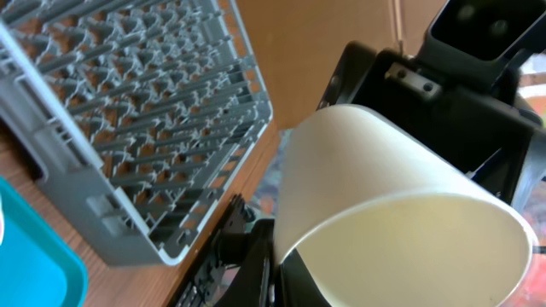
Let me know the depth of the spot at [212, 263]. 53.0 centimetres
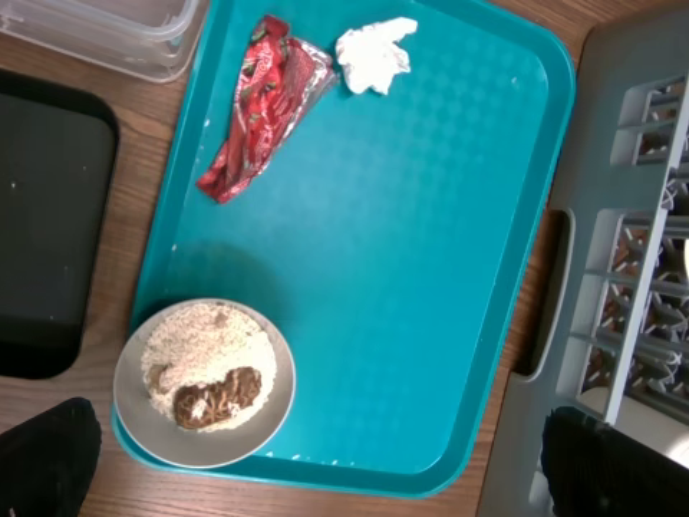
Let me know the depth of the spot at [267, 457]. 37.7 centimetres
